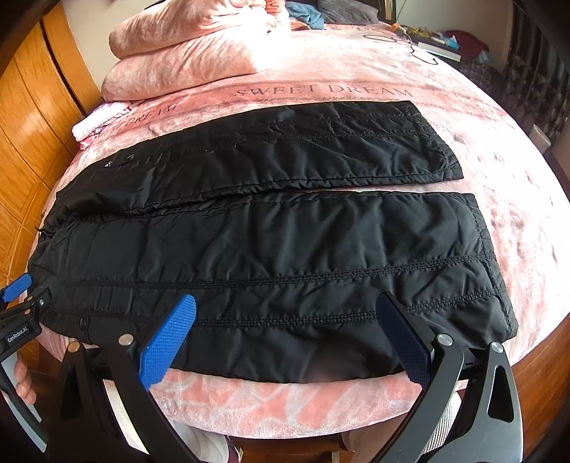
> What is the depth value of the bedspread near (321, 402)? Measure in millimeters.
approx. 150 mm
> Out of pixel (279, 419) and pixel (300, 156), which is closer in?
pixel (279, 419)
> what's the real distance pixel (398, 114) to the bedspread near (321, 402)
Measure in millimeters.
approx. 427 mm
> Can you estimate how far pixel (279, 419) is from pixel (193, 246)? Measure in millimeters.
approx. 205 mm
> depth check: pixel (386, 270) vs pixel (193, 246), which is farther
pixel (193, 246)
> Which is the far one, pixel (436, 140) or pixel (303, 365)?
pixel (436, 140)
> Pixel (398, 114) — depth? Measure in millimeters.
approx. 307 mm
